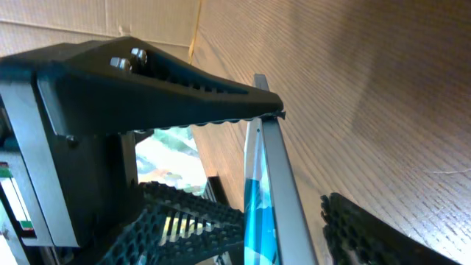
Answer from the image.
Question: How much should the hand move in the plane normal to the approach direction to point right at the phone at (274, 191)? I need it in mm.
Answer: The gripper is lined up with the phone at (274, 191) once it moves 11 millimetres right and 31 millimetres up.

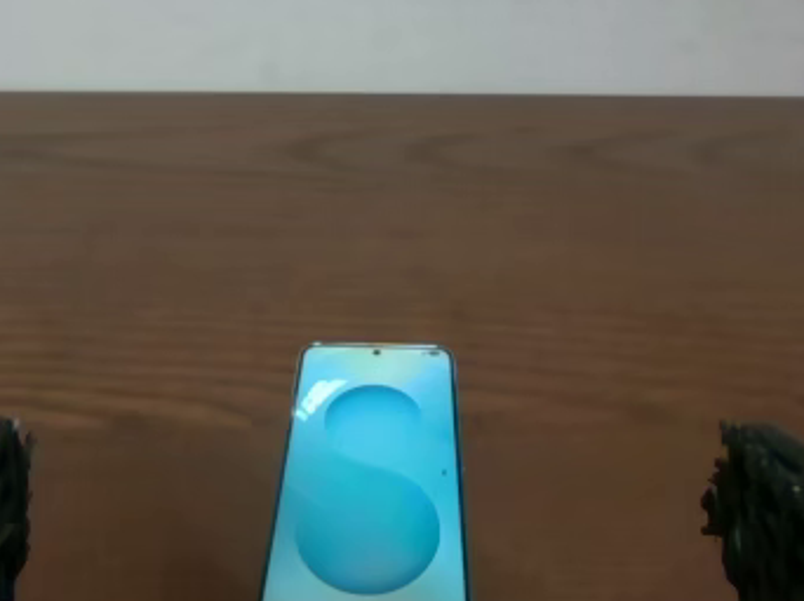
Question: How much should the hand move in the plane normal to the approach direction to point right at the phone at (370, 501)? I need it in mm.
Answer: The gripper is lined up with the phone at (370, 501) once it moves 0 millimetres right and 151 millimetres down.

